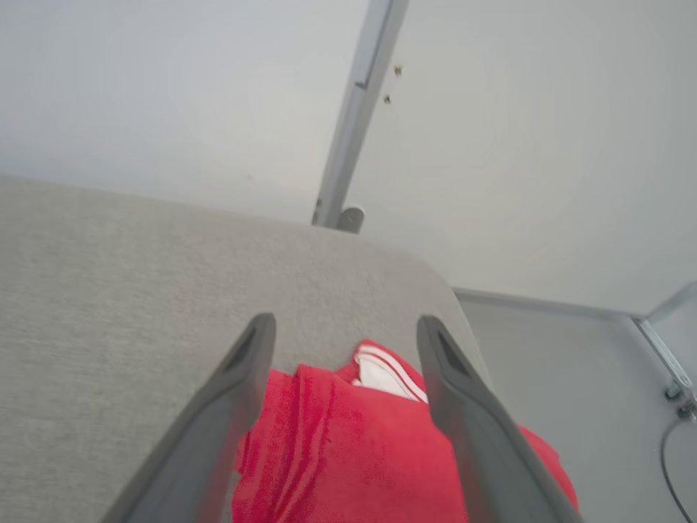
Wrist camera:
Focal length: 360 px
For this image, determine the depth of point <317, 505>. 18.2cm
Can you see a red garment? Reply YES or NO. YES
